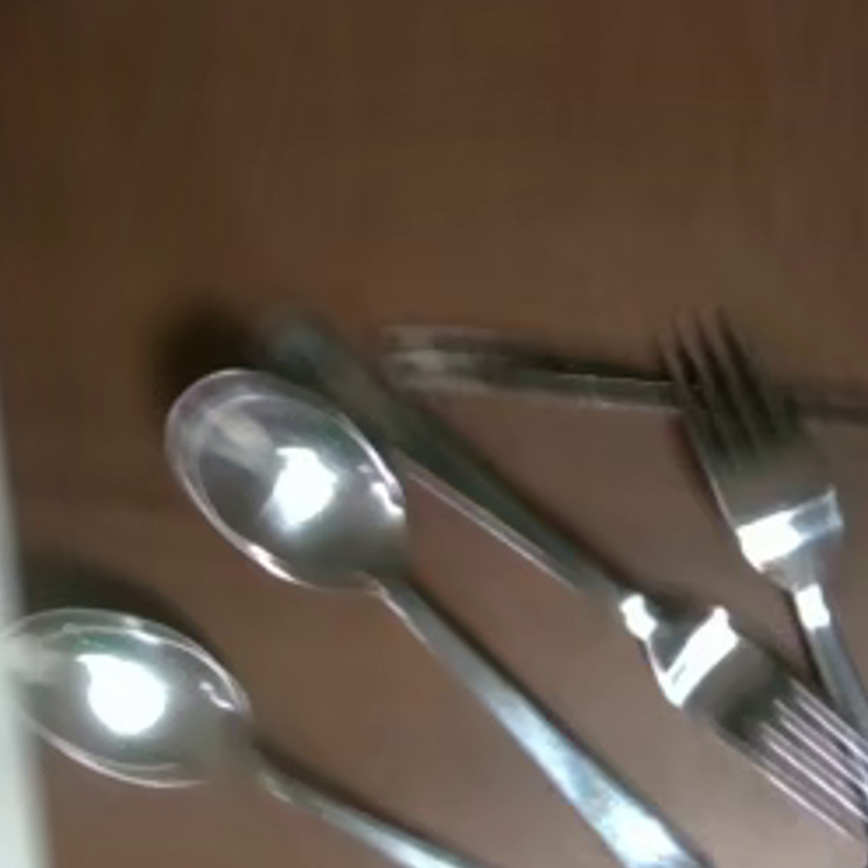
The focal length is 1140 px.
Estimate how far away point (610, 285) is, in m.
0.284
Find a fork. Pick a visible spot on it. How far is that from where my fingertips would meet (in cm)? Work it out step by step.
Where the fingertips would meet: pixel (309, 839), depth ≈ 9.5 cm
Fork: pixel (761, 463), depth ≈ 28.6 cm
Forward = object depth - fingertip depth = 28.6 - 9.5 = 19.1 cm
Right of the fingertips ≈ 11.4 cm
Down from the fingertips ≈ -2.4 cm
Distance = √(forward² + right² + down²) = √(19.1² + 11.4² + (-2.4)²) = 22.4 cm
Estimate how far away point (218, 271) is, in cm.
29.0
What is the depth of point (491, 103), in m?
0.281
